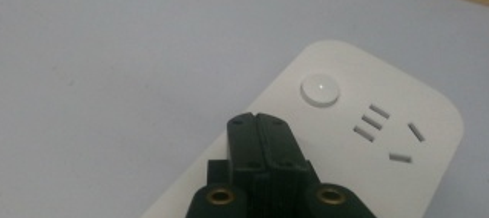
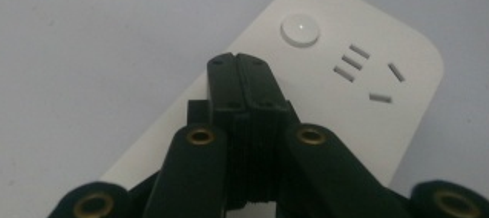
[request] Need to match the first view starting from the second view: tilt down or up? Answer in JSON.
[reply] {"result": "up"}
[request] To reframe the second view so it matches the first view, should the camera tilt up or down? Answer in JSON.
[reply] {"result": "up"}
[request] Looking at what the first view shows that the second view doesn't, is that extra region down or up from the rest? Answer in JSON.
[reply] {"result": "up"}
